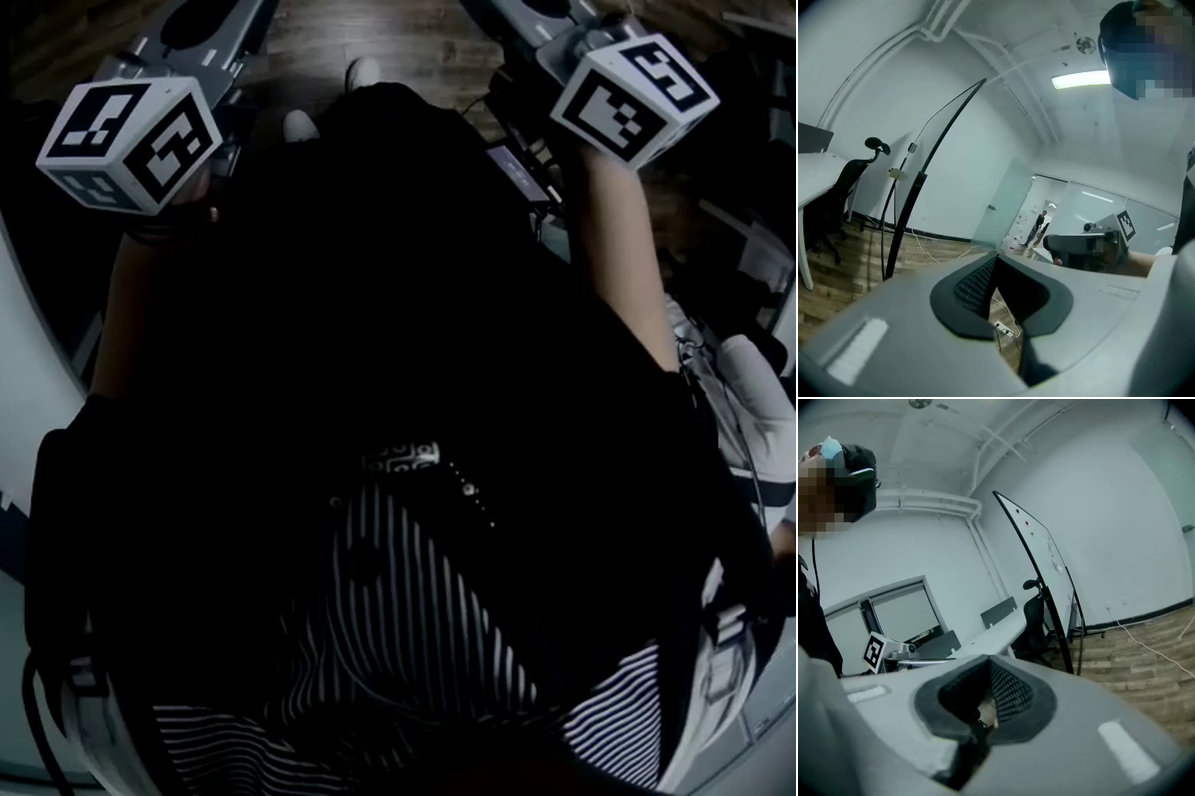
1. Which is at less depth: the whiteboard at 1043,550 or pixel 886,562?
The whiteboard at 1043,550.
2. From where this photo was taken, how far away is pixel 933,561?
4.8 feet.
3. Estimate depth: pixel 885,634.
3.3 feet.
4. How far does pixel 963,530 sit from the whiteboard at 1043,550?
6.0 feet.
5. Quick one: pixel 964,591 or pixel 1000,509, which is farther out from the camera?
Pixel 1000,509.
